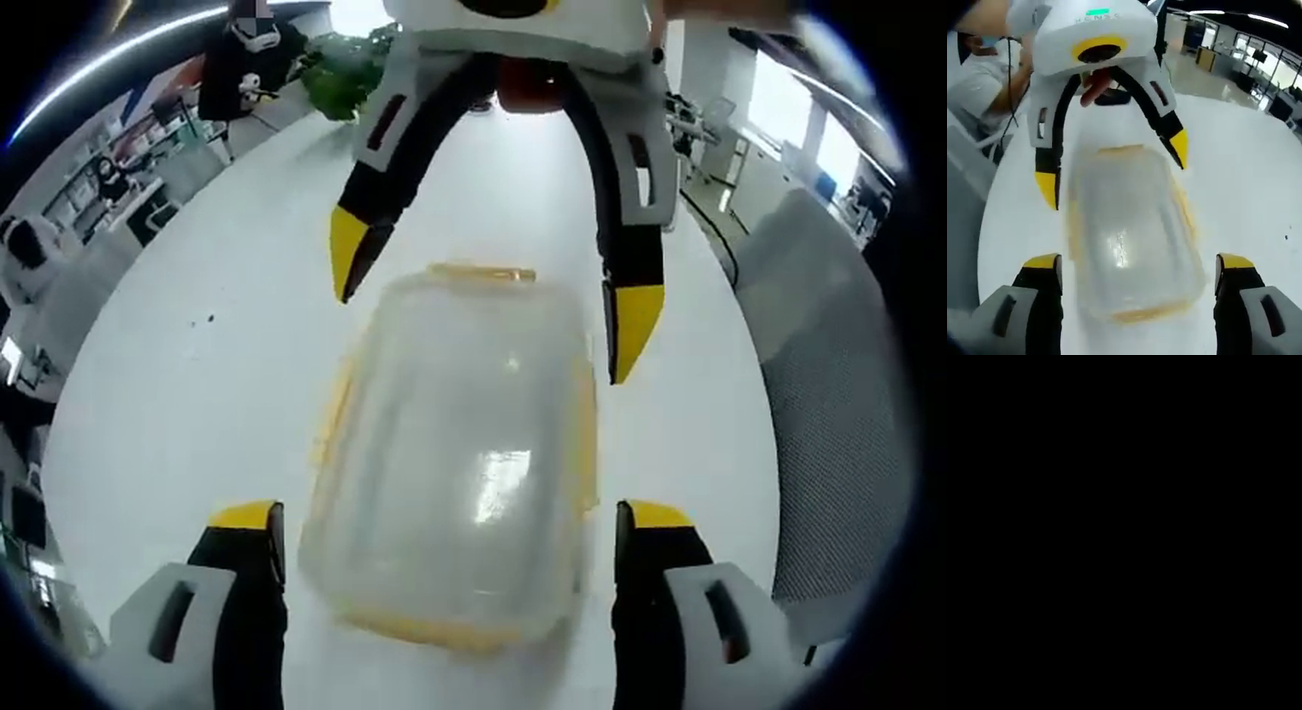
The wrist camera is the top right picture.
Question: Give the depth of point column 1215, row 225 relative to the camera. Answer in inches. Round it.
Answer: 8in

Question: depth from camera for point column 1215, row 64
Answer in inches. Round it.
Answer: 112in

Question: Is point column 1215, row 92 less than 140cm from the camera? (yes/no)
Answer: no

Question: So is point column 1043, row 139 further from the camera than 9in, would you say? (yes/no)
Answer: no

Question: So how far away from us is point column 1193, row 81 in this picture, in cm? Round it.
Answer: 250cm

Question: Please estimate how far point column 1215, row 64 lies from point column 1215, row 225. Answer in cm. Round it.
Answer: 468cm

